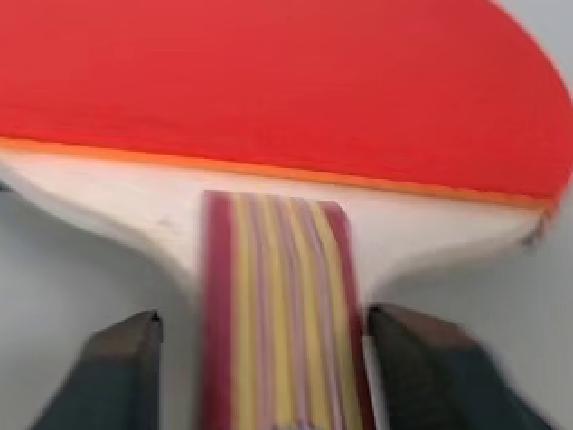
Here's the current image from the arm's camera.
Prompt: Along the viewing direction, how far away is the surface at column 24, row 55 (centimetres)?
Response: 13.0 cm.

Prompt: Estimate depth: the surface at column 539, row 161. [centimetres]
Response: 14.5 cm.

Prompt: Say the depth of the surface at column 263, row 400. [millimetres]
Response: 87 mm.

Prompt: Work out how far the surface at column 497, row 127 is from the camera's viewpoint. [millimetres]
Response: 146 mm.

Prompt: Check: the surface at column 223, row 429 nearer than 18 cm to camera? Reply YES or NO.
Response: YES.

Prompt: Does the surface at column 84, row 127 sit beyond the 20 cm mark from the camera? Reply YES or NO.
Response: NO.

